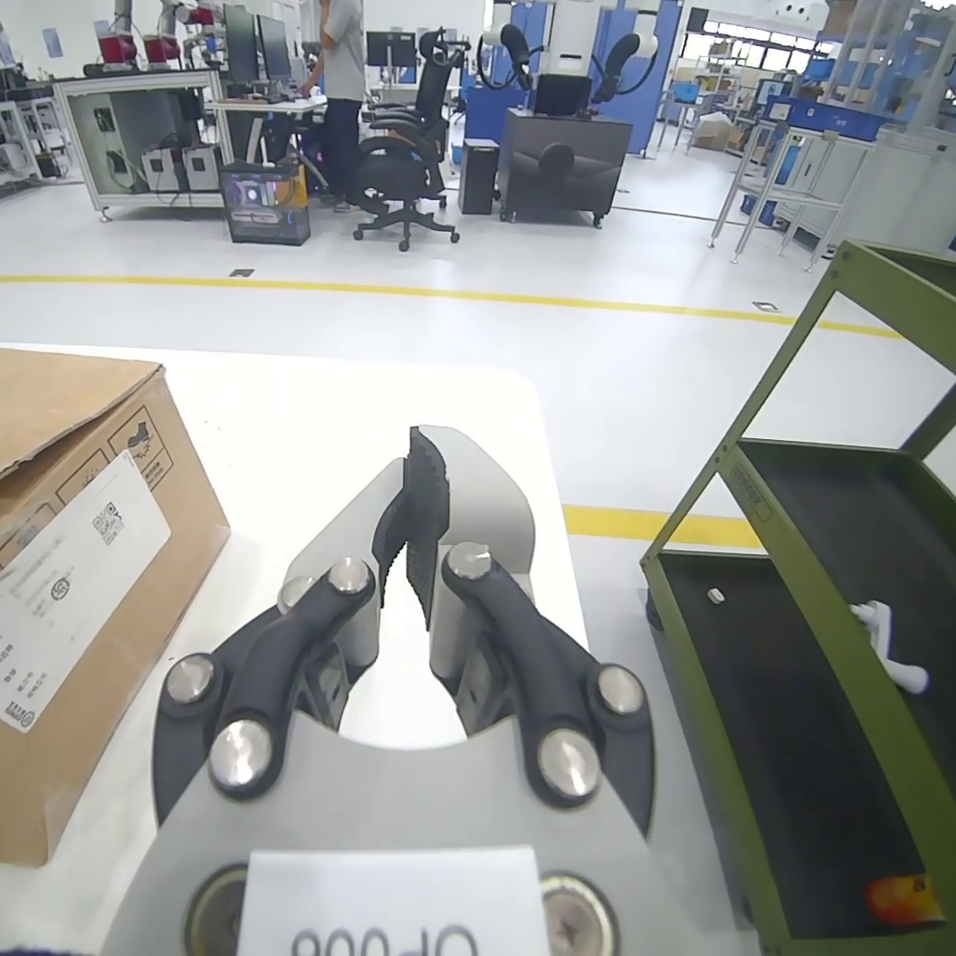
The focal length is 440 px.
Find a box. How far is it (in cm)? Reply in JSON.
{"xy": [33, 563], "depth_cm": 19.7}
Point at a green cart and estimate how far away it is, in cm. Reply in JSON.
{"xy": [801, 544], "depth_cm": 55.8}
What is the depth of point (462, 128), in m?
3.982
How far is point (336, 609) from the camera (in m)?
0.080
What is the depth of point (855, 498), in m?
0.668
